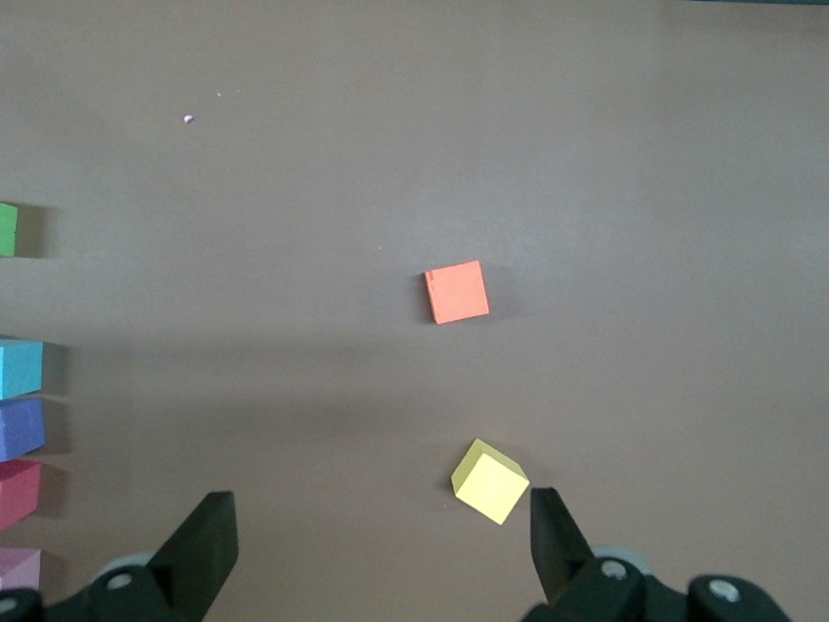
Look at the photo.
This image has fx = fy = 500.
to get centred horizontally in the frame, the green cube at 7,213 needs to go right.
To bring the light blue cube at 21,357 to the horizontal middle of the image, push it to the right.
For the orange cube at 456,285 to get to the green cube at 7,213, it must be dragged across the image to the left.
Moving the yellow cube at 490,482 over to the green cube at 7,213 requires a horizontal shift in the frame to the left.
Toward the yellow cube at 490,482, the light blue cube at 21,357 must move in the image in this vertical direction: down.
